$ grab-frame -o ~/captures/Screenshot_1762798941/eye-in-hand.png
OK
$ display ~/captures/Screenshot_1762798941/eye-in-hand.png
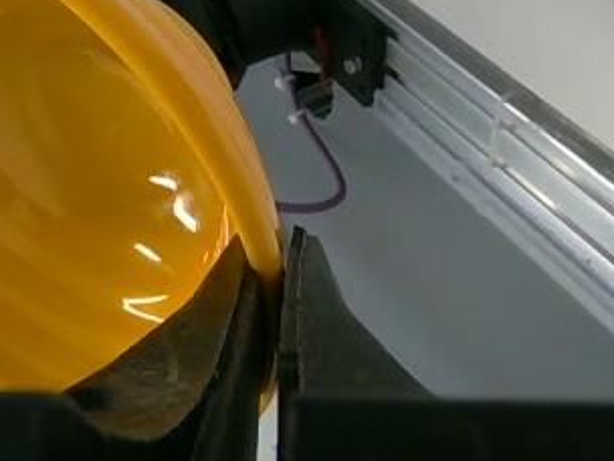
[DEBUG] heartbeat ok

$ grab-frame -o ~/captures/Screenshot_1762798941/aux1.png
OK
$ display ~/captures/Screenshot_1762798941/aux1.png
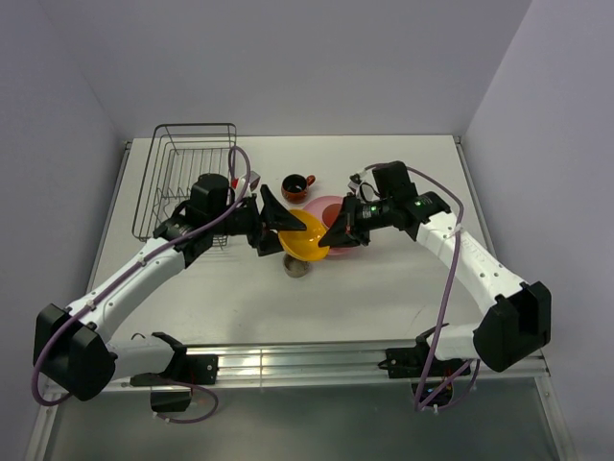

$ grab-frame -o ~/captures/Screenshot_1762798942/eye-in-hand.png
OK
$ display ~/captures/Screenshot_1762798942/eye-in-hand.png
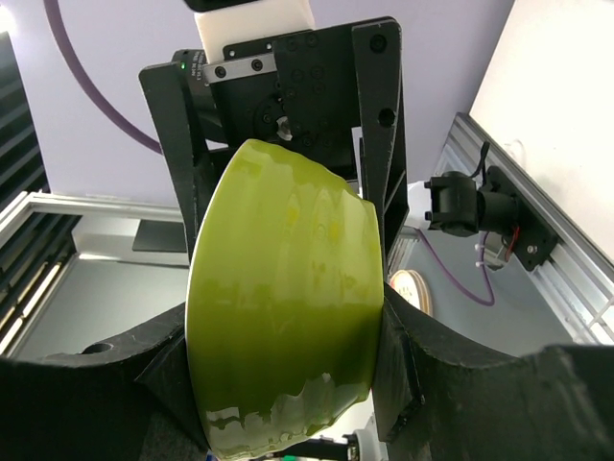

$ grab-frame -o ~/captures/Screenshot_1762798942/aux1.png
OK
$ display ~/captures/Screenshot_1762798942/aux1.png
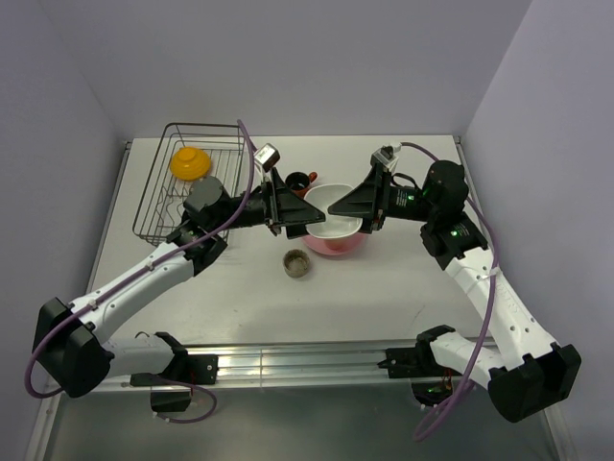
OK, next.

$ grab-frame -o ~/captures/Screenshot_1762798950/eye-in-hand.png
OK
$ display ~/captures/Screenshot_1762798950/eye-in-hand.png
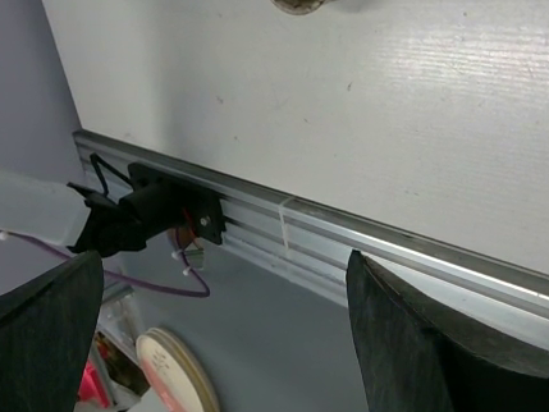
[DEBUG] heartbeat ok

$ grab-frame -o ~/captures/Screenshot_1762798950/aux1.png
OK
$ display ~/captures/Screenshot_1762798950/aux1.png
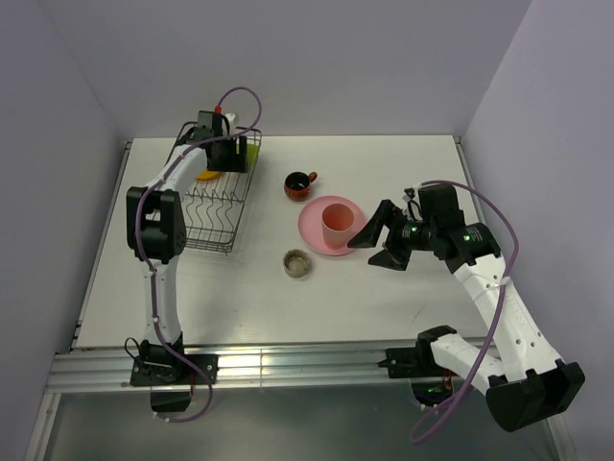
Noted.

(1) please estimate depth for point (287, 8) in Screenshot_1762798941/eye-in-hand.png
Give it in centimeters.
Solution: The distance between the camera and point (287, 8) in Screenshot_1762798941/eye-in-hand.png comes out to 54.4 centimeters.
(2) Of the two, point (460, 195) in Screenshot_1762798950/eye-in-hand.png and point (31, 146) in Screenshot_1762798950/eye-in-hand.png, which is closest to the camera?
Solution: Of point (460, 195) in Screenshot_1762798950/eye-in-hand.png and point (31, 146) in Screenshot_1762798950/eye-in-hand.png, the shallower in depth is point (460, 195) in Screenshot_1762798950/eye-in-hand.png.
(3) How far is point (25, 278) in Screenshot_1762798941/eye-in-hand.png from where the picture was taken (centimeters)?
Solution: Looking through the camera, point (25, 278) in Screenshot_1762798941/eye-in-hand.png is about 19.7 centimeters away.
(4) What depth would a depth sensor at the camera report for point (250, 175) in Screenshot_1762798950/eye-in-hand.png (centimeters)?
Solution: The distance from the camera to point (250, 175) in Screenshot_1762798950/eye-in-hand.png is 51.7 centimeters.
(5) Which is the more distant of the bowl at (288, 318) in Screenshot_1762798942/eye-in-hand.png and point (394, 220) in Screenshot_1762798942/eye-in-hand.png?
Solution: Comparing point (394, 220) in Screenshot_1762798942/eye-in-hand.png and the bowl at (288, 318) in Screenshot_1762798942/eye-in-hand.png, the more distant object is point (394, 220) in Screenshot_1762798942/eye-in-hand.png.
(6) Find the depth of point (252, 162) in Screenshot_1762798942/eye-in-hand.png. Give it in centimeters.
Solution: The distance from the camera to point (252, 162) in Screenshot_1762798942/eye-in-hand.png is 11.4 centimeters.
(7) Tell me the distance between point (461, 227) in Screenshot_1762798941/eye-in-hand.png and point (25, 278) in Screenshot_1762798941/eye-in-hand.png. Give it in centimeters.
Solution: The distance of point (461, 227) in Screenshot_1762798941/eye-in-hand.png from point (25, 278) in Screenshot_1762798941/eye-in-hand.png is about 37.4 centimeters.
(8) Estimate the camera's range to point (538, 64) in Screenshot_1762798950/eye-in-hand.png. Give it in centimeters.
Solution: Point (538, 64) in Screenshot_1762798950/eye-in-hand.png appears at a camera distance of 27.9 centimeters.
